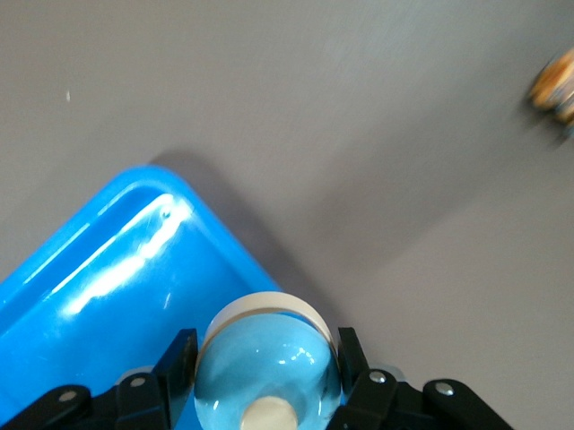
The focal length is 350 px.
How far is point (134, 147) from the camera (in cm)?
25.8
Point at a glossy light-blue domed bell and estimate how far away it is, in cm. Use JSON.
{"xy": [266, 357], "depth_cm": 12.6}
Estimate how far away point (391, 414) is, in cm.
9.9
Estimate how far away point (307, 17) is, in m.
0.233
